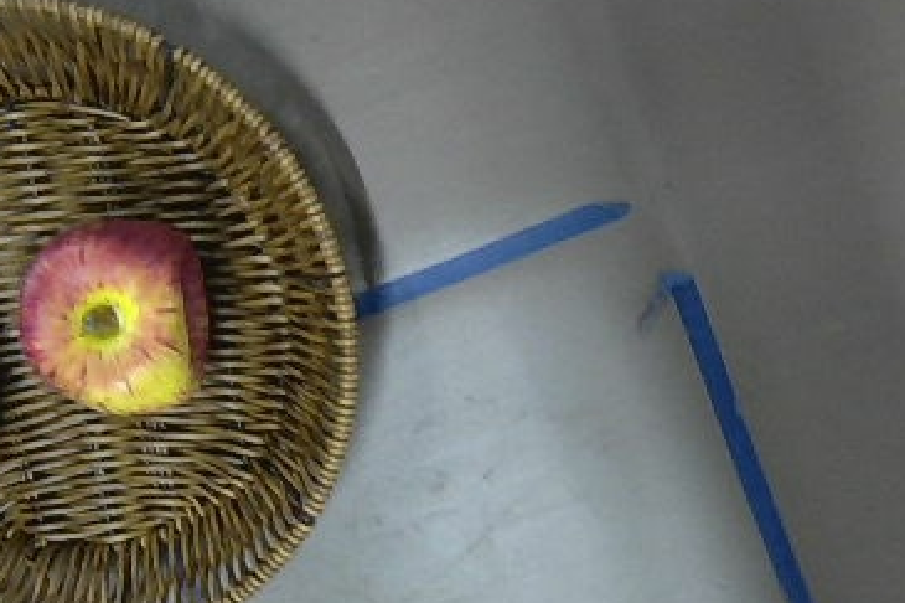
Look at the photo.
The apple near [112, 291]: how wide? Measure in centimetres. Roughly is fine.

about 6 cm

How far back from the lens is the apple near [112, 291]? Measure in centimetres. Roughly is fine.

about 40 cm

